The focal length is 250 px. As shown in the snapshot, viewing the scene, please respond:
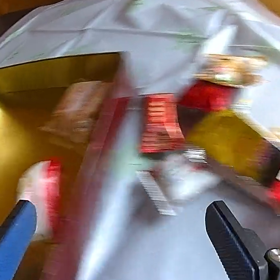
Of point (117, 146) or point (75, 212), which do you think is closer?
point (75, 212)

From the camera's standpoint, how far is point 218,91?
25.7 centimetres

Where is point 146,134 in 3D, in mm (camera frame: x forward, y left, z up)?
(254, -6, 5)

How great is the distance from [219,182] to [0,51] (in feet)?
1.852

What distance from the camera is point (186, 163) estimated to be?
217 millimetres

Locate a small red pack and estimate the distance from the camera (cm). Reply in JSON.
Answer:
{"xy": [160, 125], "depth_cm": 25.2}

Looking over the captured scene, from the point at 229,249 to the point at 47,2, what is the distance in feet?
4.211

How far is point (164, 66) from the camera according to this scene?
329 mm

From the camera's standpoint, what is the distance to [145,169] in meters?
0.240

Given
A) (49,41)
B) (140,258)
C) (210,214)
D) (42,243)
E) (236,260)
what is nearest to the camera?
(236,260)

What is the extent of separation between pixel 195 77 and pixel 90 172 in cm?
17.8

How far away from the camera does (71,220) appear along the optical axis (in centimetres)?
16.4

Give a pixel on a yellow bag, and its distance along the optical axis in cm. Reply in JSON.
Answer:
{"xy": [235, 147], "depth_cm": 20.1}

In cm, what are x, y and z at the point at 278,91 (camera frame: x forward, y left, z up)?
(26.8, -17.2, 5.7)

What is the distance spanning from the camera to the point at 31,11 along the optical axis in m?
0.647

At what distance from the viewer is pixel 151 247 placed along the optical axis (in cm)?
19.5

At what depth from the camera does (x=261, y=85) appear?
278mm

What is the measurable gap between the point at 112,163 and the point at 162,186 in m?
0.060
